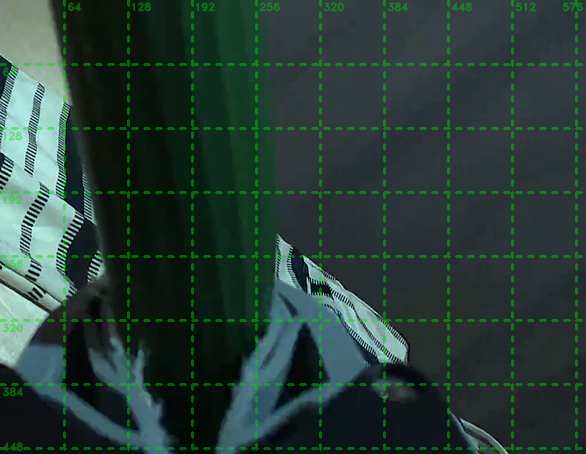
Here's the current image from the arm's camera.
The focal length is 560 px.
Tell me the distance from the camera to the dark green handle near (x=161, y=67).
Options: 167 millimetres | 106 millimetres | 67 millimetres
67 millimetres
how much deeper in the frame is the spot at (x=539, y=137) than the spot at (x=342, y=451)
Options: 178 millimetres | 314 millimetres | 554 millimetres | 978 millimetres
978 millimetres
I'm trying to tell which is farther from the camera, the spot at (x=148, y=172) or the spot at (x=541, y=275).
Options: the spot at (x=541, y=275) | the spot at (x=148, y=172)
the spot at (x=541, y=275)
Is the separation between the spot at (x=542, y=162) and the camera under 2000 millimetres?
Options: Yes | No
Yes
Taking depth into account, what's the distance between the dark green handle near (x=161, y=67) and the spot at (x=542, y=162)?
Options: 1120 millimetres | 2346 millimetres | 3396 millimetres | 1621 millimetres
1120 millimetres
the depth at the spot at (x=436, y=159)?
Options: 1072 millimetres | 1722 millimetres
1072 millimetres
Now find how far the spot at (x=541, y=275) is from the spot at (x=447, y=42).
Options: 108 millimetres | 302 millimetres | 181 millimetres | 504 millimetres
504 millimetres
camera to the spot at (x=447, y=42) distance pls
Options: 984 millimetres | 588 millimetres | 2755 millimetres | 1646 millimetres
984 millimetres
